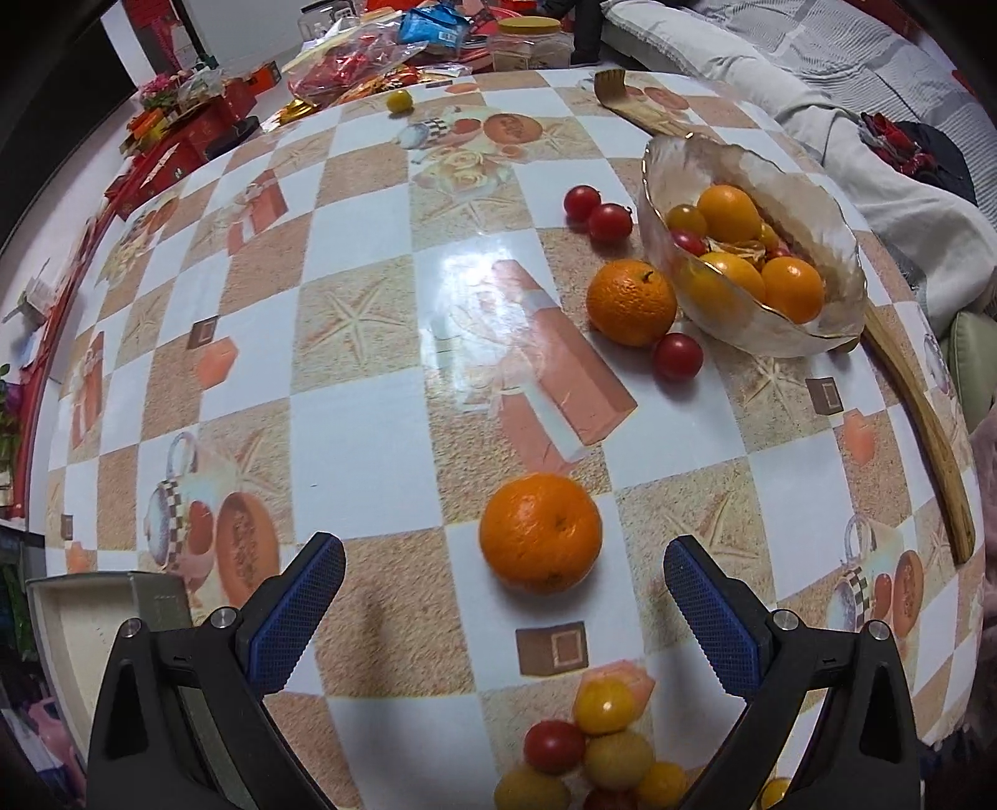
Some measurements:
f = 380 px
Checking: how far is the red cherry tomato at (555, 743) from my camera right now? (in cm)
9.5 cm

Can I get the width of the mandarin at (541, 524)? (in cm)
3.7 cm

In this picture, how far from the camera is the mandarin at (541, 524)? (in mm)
105 mm

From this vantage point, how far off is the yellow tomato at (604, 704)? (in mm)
99 mm

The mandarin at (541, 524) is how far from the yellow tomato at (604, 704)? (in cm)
6.8 cm

